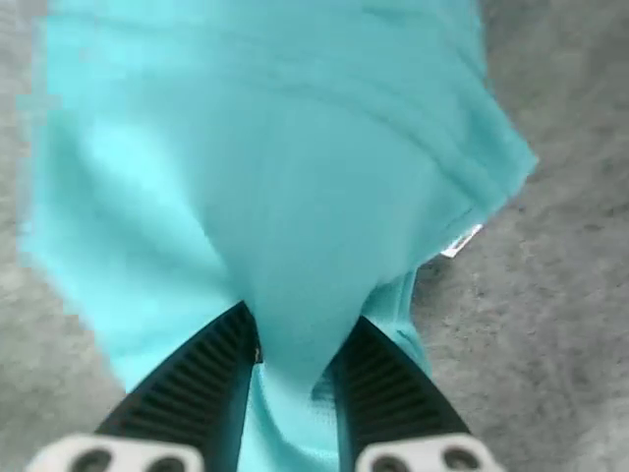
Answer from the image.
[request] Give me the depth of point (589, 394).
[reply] 19.9 centimetres.
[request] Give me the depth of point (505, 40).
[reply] 13.9 centimetres.
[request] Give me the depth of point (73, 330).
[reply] 19.6 centimetres.
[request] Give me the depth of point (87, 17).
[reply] 13.4 centimetres.
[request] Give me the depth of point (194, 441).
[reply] 8.0 centimetres.
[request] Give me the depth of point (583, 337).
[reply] 18.9 centimetres.
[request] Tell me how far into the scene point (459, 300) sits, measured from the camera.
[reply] 18.3 centimetres.
